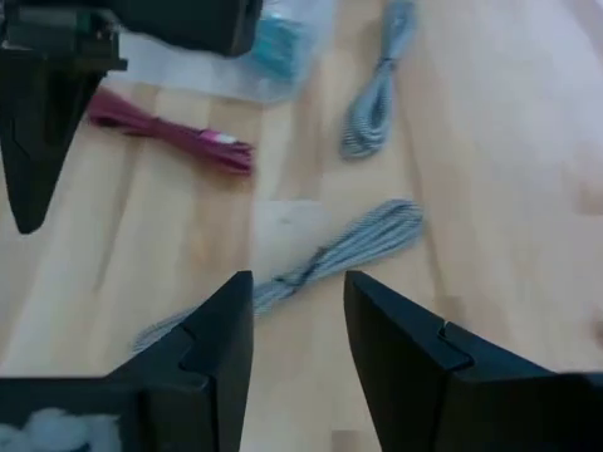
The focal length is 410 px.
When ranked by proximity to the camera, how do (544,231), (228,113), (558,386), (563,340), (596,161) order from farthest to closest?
(228,113), (596,161), (544,231), (563,340), (558,386)

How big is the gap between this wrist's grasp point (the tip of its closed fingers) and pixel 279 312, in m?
0.110

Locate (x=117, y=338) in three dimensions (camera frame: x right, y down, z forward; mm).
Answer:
(-99, 60, 213)

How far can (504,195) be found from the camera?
24.6cm

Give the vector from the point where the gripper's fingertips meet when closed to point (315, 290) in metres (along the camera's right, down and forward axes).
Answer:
(0.005, 0.017, 0.111)

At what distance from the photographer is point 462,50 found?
31.9cm

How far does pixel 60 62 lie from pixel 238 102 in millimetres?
192

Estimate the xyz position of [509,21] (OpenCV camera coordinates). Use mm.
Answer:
(164, -162, 333)

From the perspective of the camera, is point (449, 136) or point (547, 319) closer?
point (547, 319)

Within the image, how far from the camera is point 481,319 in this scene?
208mm

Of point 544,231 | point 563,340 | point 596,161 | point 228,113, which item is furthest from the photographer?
point 228,113

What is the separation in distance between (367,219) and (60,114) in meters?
0.156

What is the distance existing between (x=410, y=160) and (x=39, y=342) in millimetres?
243

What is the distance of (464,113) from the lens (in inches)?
11.15

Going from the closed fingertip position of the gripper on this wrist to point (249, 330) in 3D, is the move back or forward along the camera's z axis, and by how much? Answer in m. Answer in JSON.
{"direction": "back", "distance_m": 0.019}

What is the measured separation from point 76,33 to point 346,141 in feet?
0.586

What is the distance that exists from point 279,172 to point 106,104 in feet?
0.477

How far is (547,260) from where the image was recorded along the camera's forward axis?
222mm

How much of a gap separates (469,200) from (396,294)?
175 millimetres

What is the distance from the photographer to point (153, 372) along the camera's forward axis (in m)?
0.057

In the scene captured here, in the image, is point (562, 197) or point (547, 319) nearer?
point (547, 319)

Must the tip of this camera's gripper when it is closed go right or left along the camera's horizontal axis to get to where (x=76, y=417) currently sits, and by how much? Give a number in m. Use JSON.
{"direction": "left", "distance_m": 0.020}

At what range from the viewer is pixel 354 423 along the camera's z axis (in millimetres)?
185

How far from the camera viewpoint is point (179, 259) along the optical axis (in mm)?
237

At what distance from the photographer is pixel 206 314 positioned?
77mm

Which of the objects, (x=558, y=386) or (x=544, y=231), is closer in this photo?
(x=558, y=386)

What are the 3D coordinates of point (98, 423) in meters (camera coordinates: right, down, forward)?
(-0.017, 0.016, 0.032)
